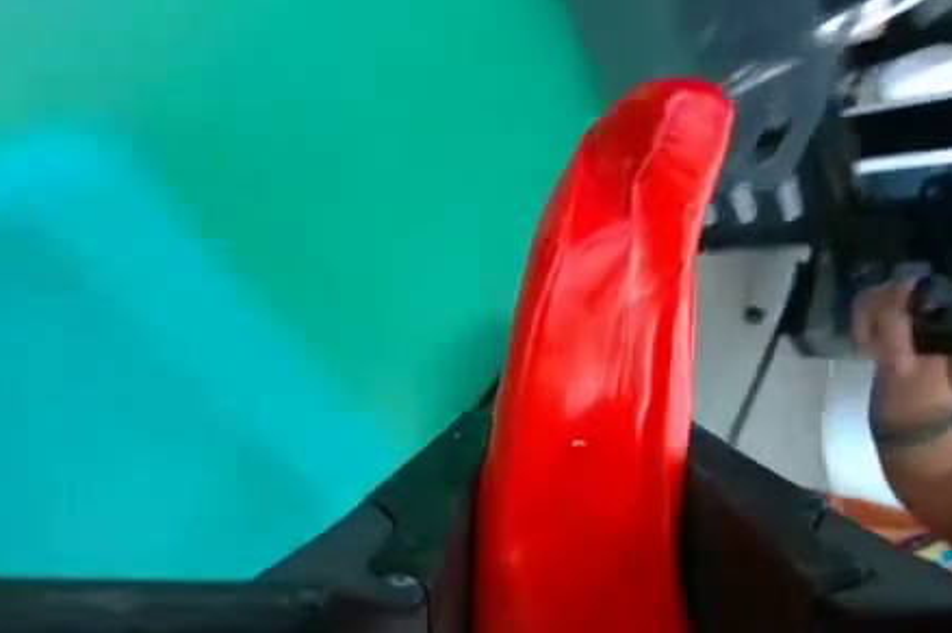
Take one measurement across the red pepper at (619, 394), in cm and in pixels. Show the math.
Actual size ≈ 2.4 cm
Edge pixels: (502, 388), (691, 399)
Apparent size = √((691 - 502)² + (399 - 388)²) = 189 px
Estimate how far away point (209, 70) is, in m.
0.24
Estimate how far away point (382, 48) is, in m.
0.29
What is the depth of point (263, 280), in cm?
25.9
